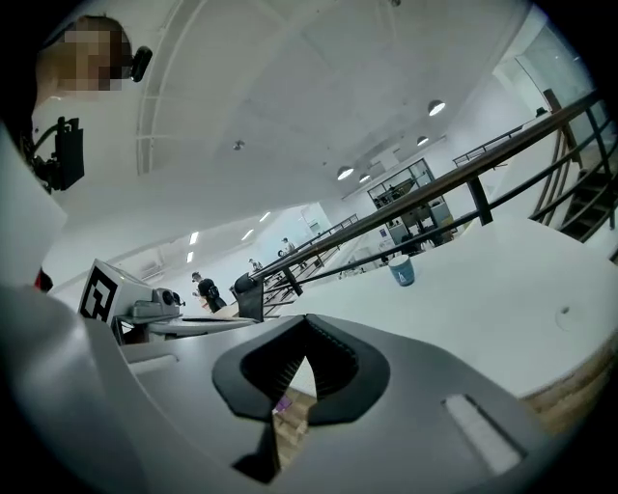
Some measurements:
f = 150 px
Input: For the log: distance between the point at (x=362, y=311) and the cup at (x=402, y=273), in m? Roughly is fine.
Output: 0.20 meters
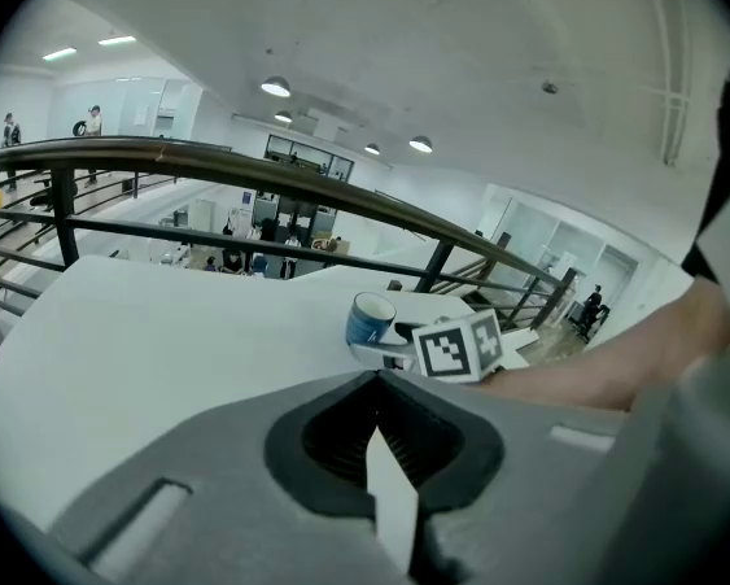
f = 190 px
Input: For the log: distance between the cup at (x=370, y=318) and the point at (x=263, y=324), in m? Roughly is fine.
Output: 0.20 meters
